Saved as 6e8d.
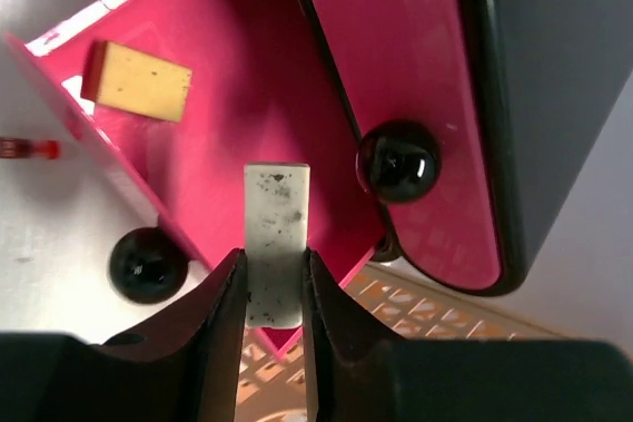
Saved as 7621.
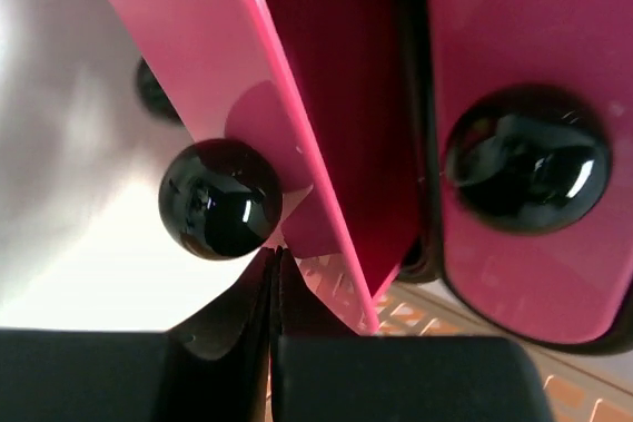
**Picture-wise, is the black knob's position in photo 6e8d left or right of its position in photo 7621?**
right

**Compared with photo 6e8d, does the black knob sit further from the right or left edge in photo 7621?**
right

